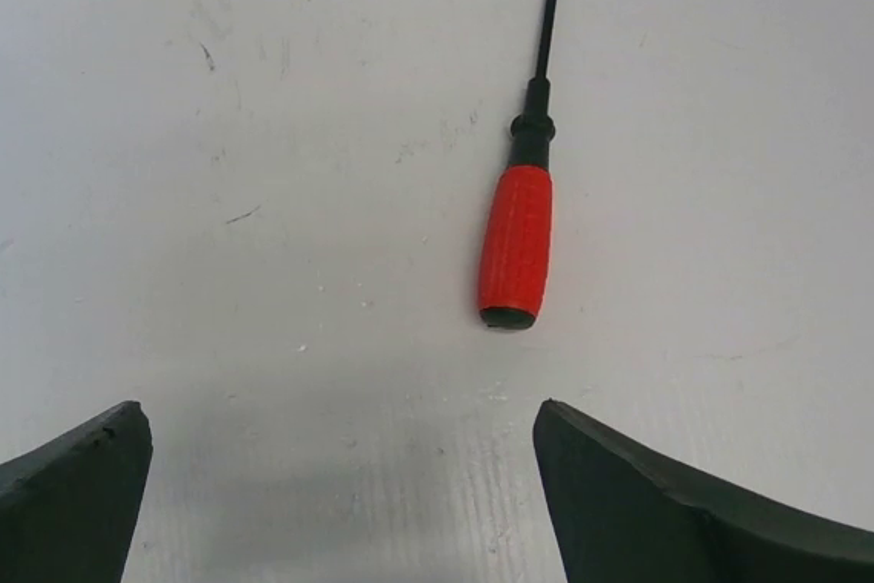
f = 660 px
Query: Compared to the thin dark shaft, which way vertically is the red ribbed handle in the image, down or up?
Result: down
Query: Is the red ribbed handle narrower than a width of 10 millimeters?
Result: No
